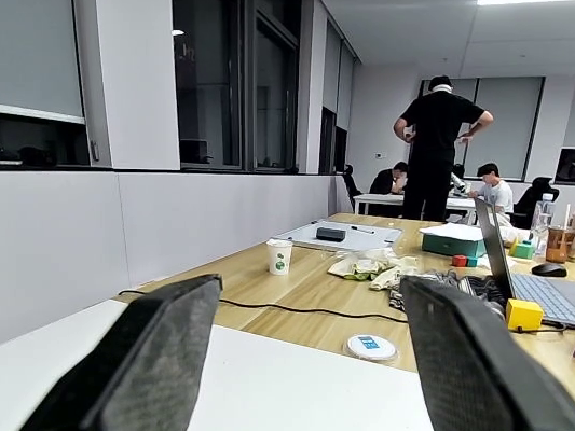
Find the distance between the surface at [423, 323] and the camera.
79 mm

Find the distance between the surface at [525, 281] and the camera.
800 mm

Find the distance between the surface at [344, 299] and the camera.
665 mm

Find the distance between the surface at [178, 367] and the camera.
70 mm

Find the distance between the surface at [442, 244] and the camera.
1056 mm

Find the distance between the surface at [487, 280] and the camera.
764 mm

